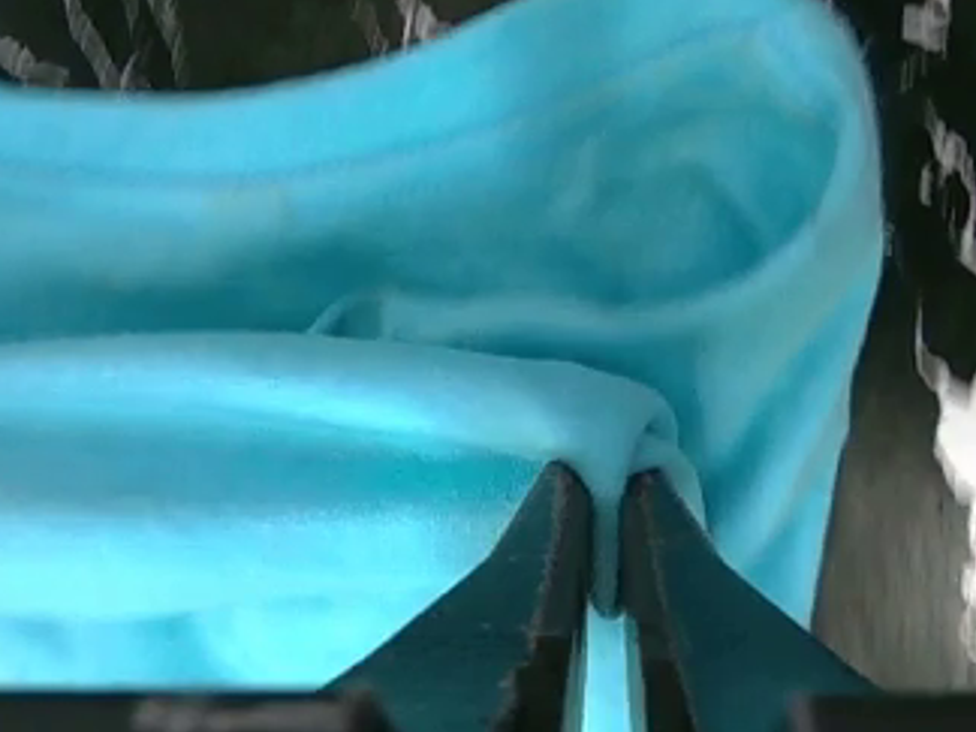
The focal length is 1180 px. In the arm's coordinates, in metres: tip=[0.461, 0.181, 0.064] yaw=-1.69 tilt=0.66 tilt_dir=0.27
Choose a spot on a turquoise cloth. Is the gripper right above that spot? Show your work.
Turquoise cloth: pixel (118, 390)
Spot straight below the gripper: (603, 494)
Gap right in the picture ≈ -0.082 m
Gap up in the picture ≈ 0.003 m
Picture right, in the arm's axes = (cos(yaw), sin(yaw)) = (cos(-1.69), sin(-1.69)) = (-0.119, -0.993)
Picture up, in the arm's axes = (-sin(yaw), cos(yaw)) = (0.993, -0.119)
Move = gap right × picture right + gap up × picture up = -0.082 × (-0.119, -0.993) + 0.003 × (0.993, -0.119) = (0.013, 0.081) m
Target = tip + move = (0.461, 0.181) + (0.013, 0.081) = (0.474, 0.262) m
Length of the move = √(0.013² + 0.081²) = 0.082 m
Lined up (within 0.02 m)? 0.082 ≥ 0.02, so no
